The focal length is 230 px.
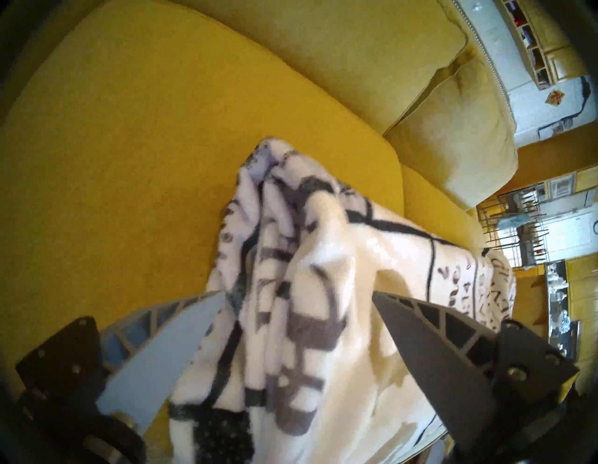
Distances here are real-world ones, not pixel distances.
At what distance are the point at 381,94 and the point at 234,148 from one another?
36.7 cm

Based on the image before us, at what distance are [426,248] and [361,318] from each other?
0.534ft

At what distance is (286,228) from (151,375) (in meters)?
0.131

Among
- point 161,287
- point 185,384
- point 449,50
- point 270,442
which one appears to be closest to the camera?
point 270,442

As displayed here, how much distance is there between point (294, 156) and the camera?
14.8cm

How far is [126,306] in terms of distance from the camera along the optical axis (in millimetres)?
141

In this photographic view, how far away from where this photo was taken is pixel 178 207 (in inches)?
6.88

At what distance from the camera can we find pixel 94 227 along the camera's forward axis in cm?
13.9

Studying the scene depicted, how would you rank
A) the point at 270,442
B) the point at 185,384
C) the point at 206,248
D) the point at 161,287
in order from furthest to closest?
the point at 206,248 > the point at 161,287 > the point at 185,384 > the point at 270,442

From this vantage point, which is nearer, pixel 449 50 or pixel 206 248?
pixel 206 248

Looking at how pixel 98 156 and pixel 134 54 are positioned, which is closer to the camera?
pixel 98 156

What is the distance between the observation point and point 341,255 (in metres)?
0.141

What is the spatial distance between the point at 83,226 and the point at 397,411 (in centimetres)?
30.7

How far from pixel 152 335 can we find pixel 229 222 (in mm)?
109

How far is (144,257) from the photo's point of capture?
0.154m

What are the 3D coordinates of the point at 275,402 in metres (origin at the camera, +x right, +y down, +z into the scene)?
(-0.014, 0.101, 0.125)

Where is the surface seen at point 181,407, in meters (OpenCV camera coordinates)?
(-0.078, 0.116, 0.130)

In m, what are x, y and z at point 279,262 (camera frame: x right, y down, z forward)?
(-0.014, 0.022, 0.168)

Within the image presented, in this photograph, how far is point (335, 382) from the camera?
0.480 ft

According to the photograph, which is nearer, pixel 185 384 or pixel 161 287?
pixel 185 384

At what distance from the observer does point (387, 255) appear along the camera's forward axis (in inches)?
9.65

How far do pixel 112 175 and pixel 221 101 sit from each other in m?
0.128

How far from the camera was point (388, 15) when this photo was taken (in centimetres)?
30.4
